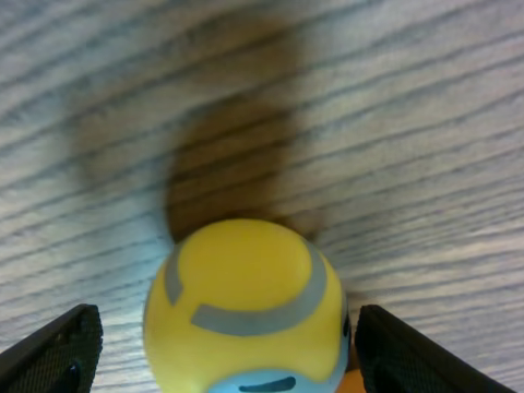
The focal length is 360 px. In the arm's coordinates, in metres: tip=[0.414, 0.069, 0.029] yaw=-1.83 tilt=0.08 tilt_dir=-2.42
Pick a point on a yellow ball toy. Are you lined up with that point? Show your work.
Yellow ball toy: at (246, 320)
Going straight down, the gripper lands at: (222, 325)
Gap right in the picture ≈ 0.005 m
Gap up in the picture ≈ 0.014 m
Picture right, in the arm's axes = (cos(yaw), sin(yaw)) = (cos(-1.83), sin(-1.83)) = (-0.256, -0.967)
Picture up, in the arm's axes = (-sin(yaw), cos(yaw)) = (0.967, -0.256)
Move = gap right · picture right + gap up · picture up = 0.005 · (-0.256, -0.967) + 0.014 · (0.967, -0.256) = (0.012, -0.008) m
New position = tip + move = (0.414, 0.069) + (0.012, -0.008) = (0.426, 0.061) m
Distance to move = √(0.012² + (-0.008)²) = 0.014 m
Lined up (within 0.02 m)? 0.014 < 0.02, so yes
